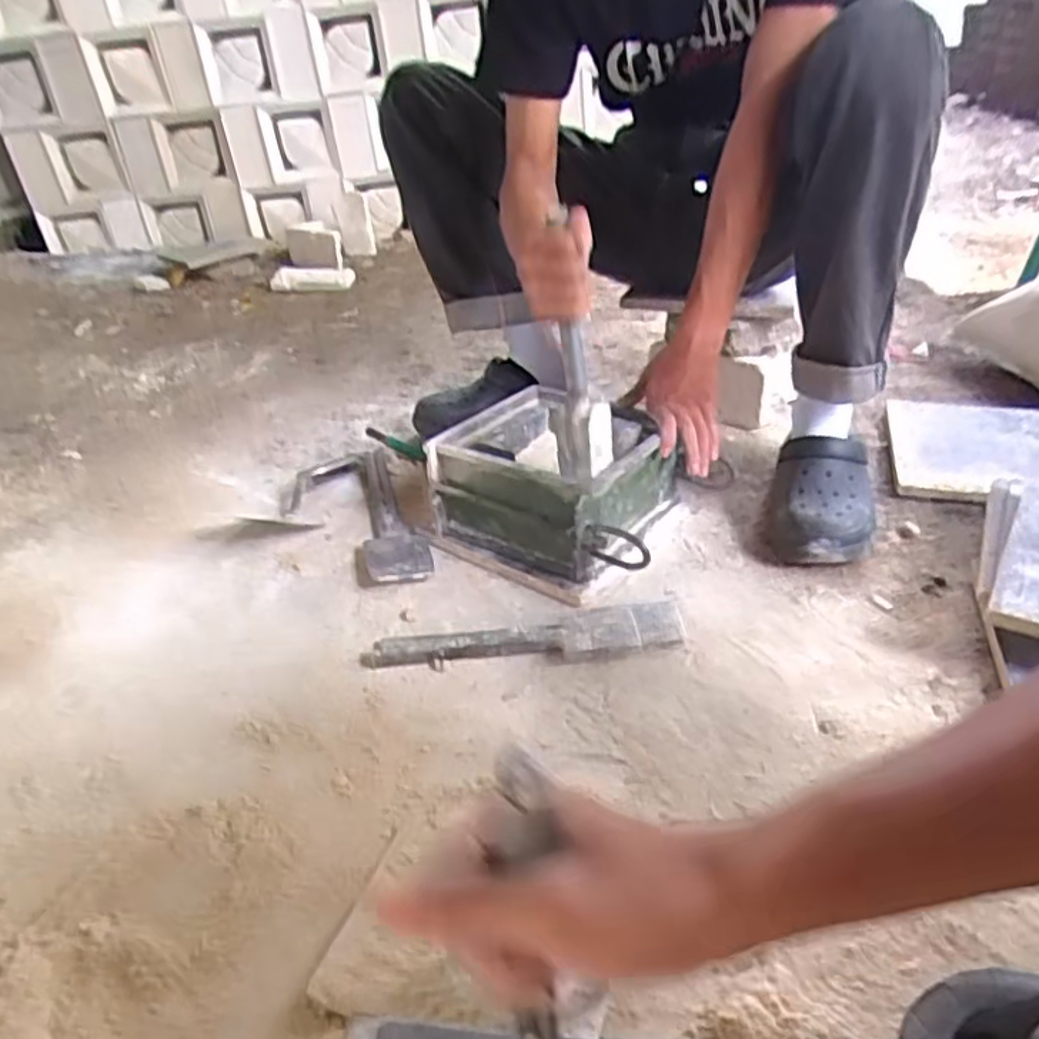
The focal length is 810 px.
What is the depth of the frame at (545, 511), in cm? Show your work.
Edges: (426, 495), (680, 495)
True span: about 31.5 cm
Span in the image = 680 - 426 = 254 px
Distance from the camera = focal length * true span / span in the image = 810 * 31.5 / 254 = 100.5 cm
